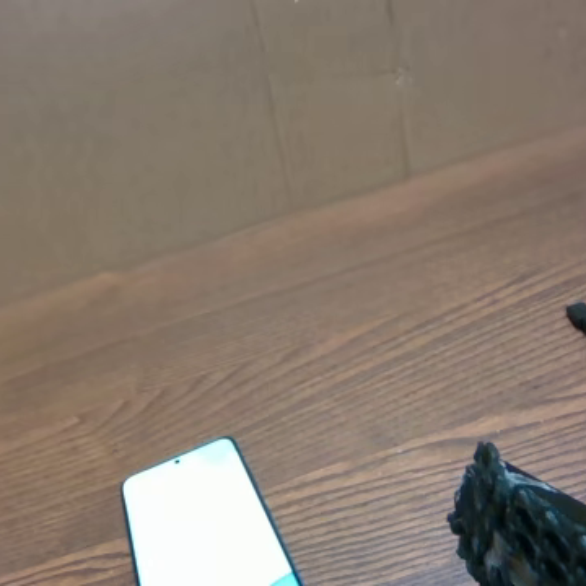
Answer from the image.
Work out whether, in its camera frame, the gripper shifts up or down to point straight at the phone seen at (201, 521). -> Down.
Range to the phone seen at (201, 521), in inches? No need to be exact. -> About 11 in.
